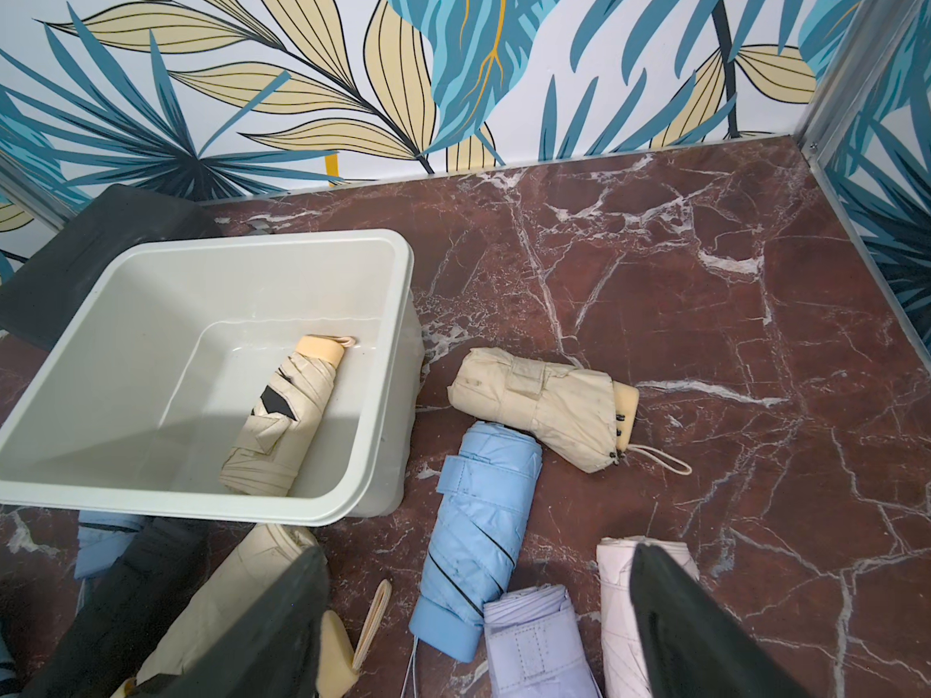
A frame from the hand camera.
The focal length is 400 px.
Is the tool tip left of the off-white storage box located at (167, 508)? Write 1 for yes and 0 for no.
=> 0
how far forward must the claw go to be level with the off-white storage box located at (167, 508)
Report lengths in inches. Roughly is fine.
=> 4in
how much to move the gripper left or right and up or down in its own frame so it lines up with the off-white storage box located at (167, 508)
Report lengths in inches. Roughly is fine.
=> left 8in, then down 4in
